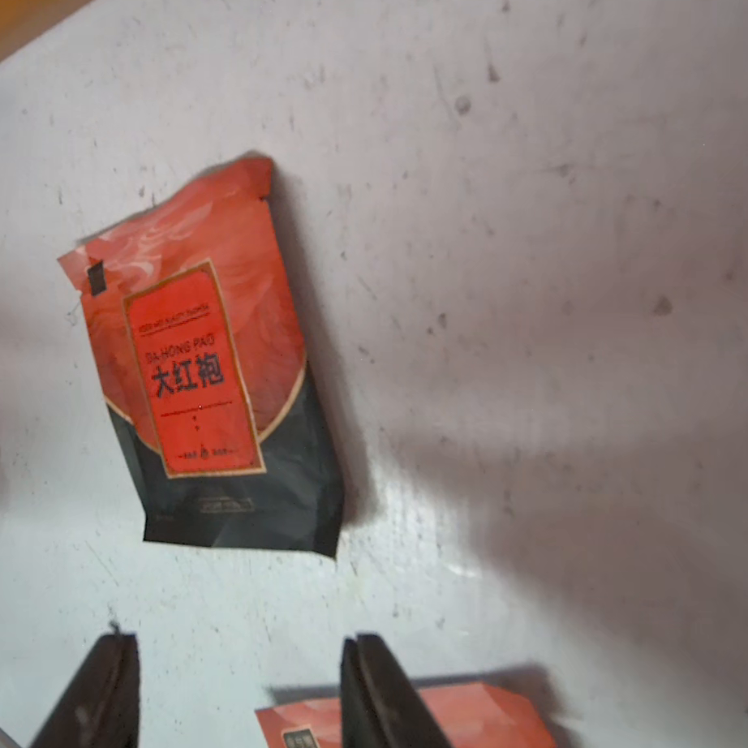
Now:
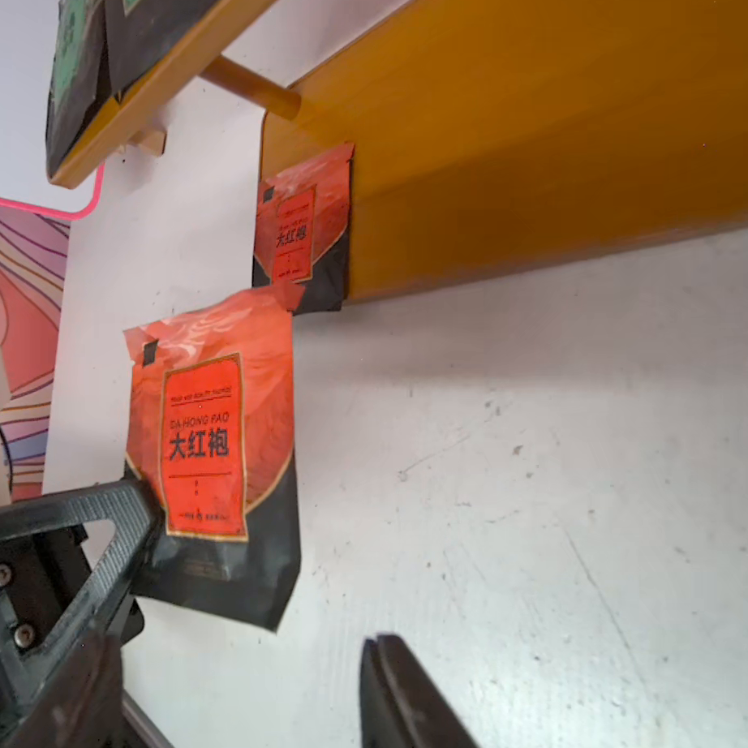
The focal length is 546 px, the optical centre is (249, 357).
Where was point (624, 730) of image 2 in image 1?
[327, 584]
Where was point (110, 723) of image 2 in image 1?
on the gripper
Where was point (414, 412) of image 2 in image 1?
[71, 227]
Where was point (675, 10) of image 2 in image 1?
out of view
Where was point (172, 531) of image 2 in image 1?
moved
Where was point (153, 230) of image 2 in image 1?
out of view
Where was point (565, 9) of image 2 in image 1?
out of view
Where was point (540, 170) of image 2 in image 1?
out of view
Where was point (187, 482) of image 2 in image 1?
moved
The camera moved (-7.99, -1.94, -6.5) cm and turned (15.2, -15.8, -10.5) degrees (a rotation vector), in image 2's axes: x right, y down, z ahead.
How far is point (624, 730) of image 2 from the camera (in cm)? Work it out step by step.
Match in image 1: (327, 584)
Lens distortion: small, but non-square pixels can throw off triangulation
Depth by eye ≈ 17.4 cm
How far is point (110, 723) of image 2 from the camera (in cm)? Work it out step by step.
Match in image 1: it moves with the camera, so can't triangulate
Depth by eye ≈ 8.8 cm
